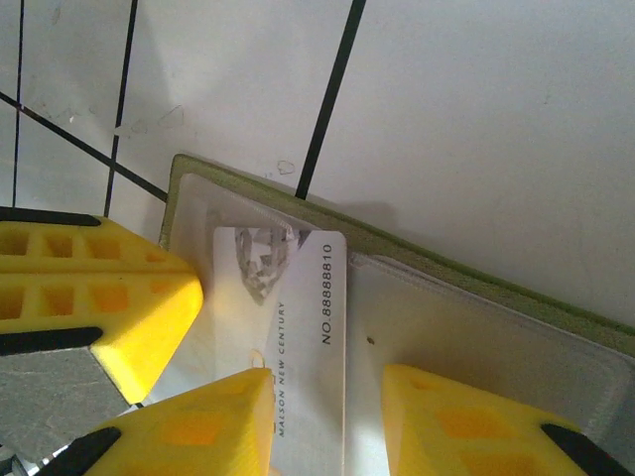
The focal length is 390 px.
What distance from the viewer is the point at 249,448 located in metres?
0.068

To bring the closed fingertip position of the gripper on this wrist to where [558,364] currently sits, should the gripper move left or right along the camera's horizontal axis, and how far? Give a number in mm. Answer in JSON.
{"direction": "right", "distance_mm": 48}

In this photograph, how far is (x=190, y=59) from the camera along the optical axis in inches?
5.33

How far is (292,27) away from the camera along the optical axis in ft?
0.362

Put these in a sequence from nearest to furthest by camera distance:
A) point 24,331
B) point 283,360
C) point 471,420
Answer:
point 471,420, point 24,331, point 283,360

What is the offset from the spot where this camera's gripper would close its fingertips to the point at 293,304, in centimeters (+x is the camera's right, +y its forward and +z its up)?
(-0.9, 1.6, 1.7)

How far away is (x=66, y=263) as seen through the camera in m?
0.111

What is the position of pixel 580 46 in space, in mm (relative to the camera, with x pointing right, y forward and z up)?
(51, 75, 38)

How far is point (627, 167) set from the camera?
0.073 m

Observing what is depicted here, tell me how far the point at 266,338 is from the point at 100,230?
0.065 m

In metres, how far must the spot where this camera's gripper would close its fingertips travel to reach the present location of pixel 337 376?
0.011

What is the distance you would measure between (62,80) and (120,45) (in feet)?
0.172

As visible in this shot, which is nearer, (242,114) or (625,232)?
(625,232)

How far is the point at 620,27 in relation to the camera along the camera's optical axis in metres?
0.071

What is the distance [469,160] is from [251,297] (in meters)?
0.072

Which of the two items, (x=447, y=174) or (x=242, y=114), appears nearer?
(x=447, y=174)

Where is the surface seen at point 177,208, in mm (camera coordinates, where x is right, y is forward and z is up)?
(-51, 143, 12)

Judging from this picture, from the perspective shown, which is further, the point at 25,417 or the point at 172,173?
the point at 172,173

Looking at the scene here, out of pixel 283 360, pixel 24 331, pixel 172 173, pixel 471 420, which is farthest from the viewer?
pixel 172 173

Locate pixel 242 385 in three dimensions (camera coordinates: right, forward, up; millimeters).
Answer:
(-15, 80, -29)

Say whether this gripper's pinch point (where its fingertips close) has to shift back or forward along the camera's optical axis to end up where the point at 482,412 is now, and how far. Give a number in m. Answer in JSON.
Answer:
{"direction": "back", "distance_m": 0.025}

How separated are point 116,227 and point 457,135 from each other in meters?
0.110

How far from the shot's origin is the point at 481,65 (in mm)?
85

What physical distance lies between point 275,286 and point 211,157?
53 millimetres

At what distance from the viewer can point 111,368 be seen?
0.334 feet

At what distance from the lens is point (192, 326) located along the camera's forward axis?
0.142 m

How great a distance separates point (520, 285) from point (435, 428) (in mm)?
40
